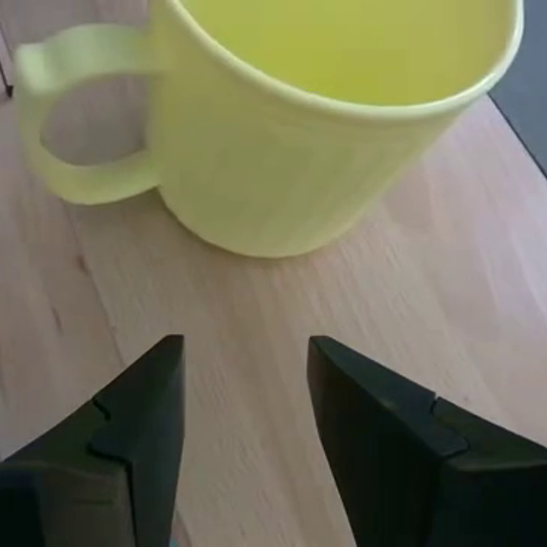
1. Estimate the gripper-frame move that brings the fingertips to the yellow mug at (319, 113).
right by 11 millimeters, up by 51 millimeters and forward by 7 millimeters
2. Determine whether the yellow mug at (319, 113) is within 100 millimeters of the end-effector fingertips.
yes
